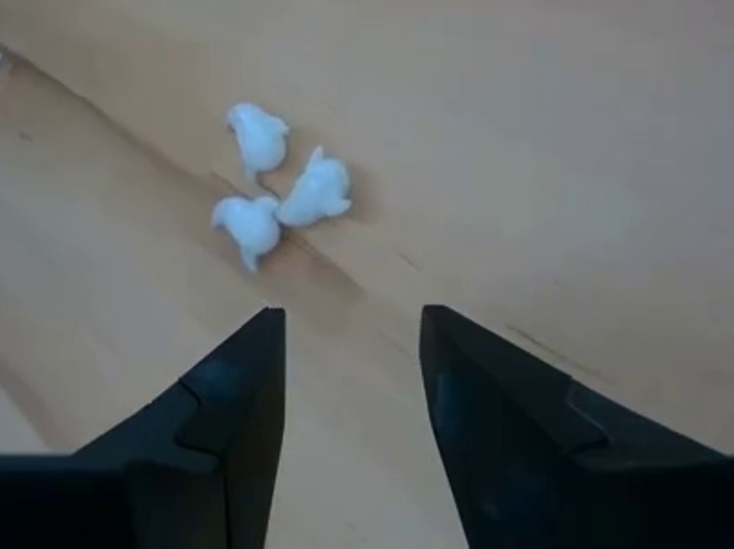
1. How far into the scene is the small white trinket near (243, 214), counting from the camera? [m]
Around 0.19m
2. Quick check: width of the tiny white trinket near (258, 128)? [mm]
Around 16mm
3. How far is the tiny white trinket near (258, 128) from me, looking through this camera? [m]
Around 0.19m
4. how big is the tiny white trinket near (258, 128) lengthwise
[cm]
Around 2cm
